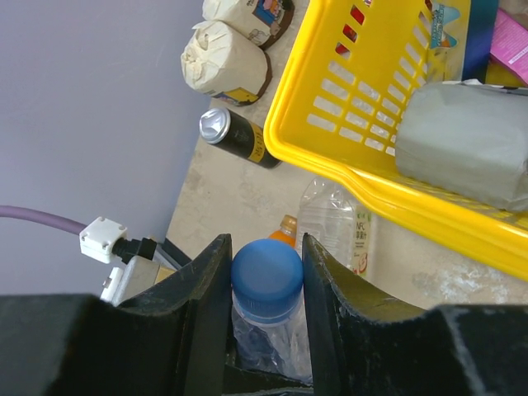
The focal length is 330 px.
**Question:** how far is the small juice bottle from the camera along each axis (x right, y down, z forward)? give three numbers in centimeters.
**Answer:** (3.0, 3.5, 48.3)

